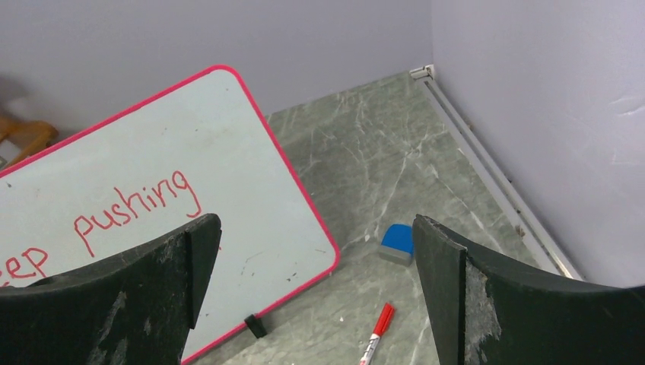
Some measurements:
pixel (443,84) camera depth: 70.5 cm
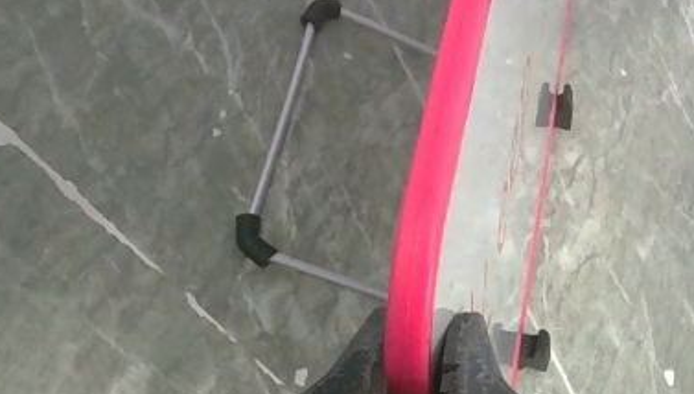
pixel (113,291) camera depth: 33.5 cm
